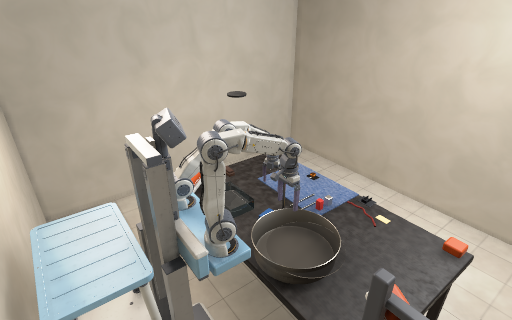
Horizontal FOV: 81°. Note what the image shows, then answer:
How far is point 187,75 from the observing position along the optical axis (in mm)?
3331

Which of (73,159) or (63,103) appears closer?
(63,103)

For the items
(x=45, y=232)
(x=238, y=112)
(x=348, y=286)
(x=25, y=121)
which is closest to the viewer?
(x=45, y=232)

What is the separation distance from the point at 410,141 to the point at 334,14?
5.553ft

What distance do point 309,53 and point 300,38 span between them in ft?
0.82

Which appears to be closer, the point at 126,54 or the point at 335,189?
the point at 335,189

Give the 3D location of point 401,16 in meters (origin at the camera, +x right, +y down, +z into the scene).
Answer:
(1.409, -1.390, 2.901)

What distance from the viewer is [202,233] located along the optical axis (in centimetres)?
125.5

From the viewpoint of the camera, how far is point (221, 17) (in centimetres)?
332.4

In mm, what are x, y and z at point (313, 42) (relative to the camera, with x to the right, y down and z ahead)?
(738, -1508, 3844)

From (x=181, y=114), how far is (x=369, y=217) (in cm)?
242.8

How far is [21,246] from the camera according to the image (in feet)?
4.70

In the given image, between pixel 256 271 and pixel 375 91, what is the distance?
264.8cm

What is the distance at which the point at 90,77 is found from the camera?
2.77 metres

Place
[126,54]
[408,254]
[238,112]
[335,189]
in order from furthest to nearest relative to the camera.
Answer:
[238,112] → [126,54] → [335,189] → [408,254]

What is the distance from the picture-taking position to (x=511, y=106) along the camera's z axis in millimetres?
2415

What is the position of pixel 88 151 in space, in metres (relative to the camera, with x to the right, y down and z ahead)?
(-1.675, -0.085, 2.995)

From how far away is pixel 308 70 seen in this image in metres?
4.04

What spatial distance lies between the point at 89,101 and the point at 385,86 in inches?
118.41

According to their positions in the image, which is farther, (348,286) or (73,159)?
(73,159)

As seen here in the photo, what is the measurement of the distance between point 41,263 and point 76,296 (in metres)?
0.22

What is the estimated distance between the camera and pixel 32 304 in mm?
1259

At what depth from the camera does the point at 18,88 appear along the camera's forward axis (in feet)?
8.16
